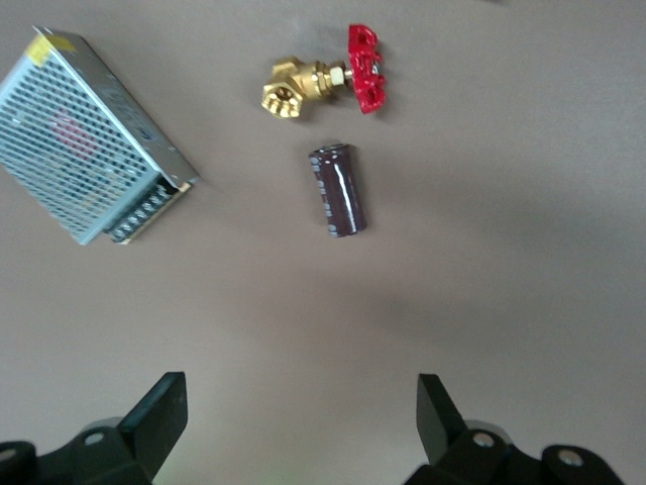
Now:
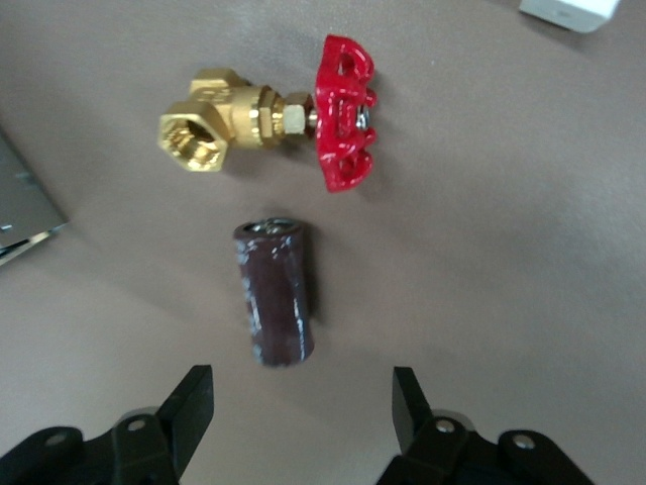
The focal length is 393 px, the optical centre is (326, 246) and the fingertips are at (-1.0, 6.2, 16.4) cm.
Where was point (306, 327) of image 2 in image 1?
[360, 210]
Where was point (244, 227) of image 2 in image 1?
[314, 151]
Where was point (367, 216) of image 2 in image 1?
[387, 133]
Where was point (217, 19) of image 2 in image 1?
[279, 28]
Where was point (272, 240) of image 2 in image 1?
[332, 153]
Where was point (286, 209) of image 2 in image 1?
[337, 139]
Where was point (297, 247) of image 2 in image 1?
[347, 156]
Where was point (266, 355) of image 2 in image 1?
[337, 229]
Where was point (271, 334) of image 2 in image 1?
[338, 215]
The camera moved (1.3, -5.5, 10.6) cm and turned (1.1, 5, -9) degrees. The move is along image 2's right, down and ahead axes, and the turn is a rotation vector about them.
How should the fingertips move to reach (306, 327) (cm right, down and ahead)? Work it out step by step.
In image 1: (360, 210)
Lens distortion: small
Without the rotation = (360, 210) rotated by (-1.1, -5, 9) degrees = (330, 221)
Disparity in y = 221 - 327 = -106 px
Pixels from centre = 221 - 246 = -25 px
Depth = (focal length × move down - pixels from centre × move ahead) / disparity = (393 × (-5.5) - (-25) × 10.6) / (-106) = (-2161.5 - (-265)) / (-106) = -1896.5 / (-106) = 17.9 cm
Right of the camera = (x - centre x) × depth / focal length = (306 - 326) × 17.9 / 393 = -0.9 cm
Down from the camera = (y - centre y) × depth / focal length = (327 - 246) × 17.9 / 393 = 3.7 cm
From the fingertips = (right, down, depth) - fingertips = (-0.9, 3.7, 17.9) - (-1.0, 6.2, 16.4) = (0.1, -2.5, 1.5) cm
If I closed now, would that point be between the fingertips? no
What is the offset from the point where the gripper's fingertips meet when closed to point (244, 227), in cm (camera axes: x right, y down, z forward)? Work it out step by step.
In image 1: (314, 151)
Lens distortion: small
Without the rotation = (314, 151) rotated by (-1.1, -5, 9) degrees = (294, 155)
Disparity in y = 155 - 227 = -72 px
Pixels from centre = 155 - 246 = -91 px
Depth = (focal length × move down - pixels from centre × move ahead) / disparity = (393 × (-5.5) - (-91) × 10.6) / (-72) = (-2161.5 - (-964.6)) / (-72) = -1196.9 / (-72) = 16.6 cm
Right of the camera = (x - centre x) × depth / focal length = (244 - 326) × 16.6 / 393 = -3.5 cm
Down from the camera = (y - centre y) × depth / focal length = (227 - 246) × 16.6 / 393 = -0.8 cm
From the fingertips = (right, down, depth) - fingertips = (-3.5, -0.8, 16.6) - (-1.0, 6.2, 16.4) = (-2.5, -7.0, 0.2) cm
If I closed now, would that point be between the fingertips? no
